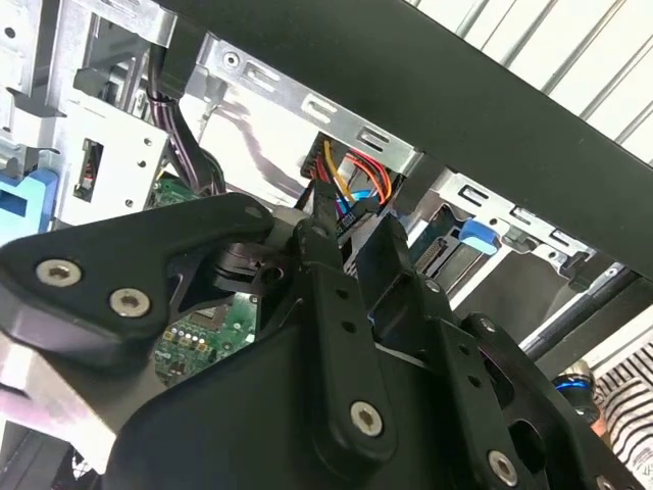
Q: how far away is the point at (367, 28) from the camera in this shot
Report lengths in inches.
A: 4.8 inches.
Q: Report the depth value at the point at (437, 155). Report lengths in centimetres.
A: 14.5 centimetres.
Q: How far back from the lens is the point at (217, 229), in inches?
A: 3.8 inches.
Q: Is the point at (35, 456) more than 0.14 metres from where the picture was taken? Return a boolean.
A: True
